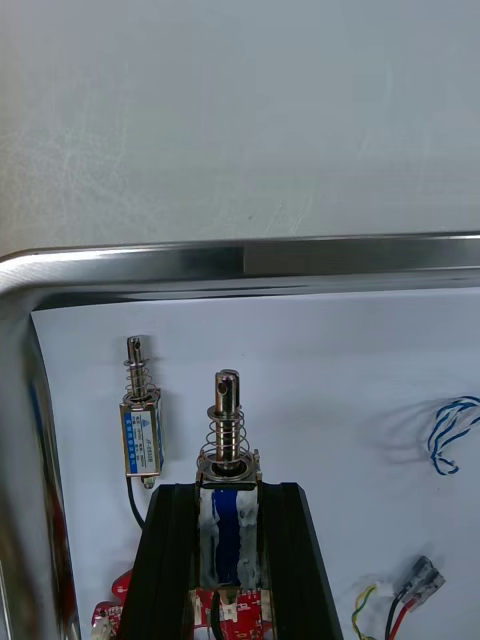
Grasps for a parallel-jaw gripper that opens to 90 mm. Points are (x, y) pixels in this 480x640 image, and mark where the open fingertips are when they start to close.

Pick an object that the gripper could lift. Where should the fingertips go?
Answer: [[97, 402], [188, 398]]

